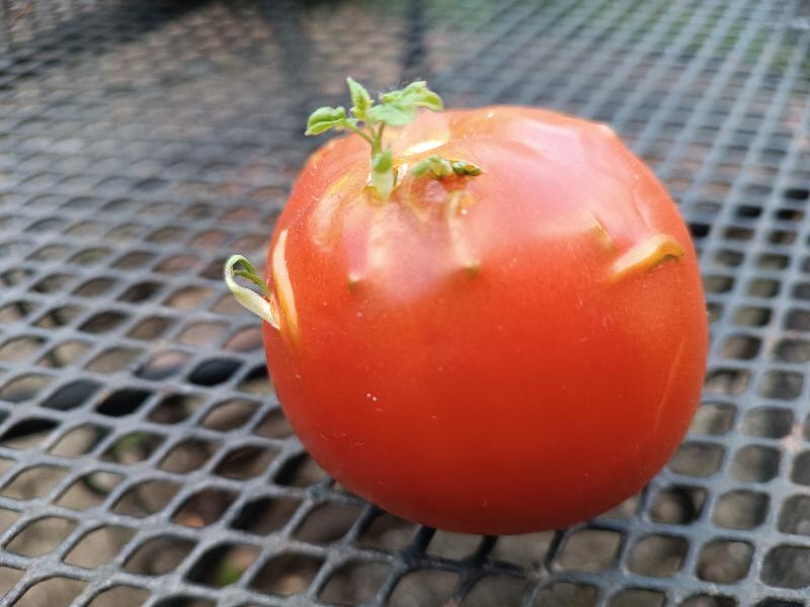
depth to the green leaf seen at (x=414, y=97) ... 210 mm
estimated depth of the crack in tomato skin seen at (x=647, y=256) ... 215 mm
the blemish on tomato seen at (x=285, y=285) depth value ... 223 mm
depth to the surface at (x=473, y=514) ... 224 mm
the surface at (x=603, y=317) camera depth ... 211 mm
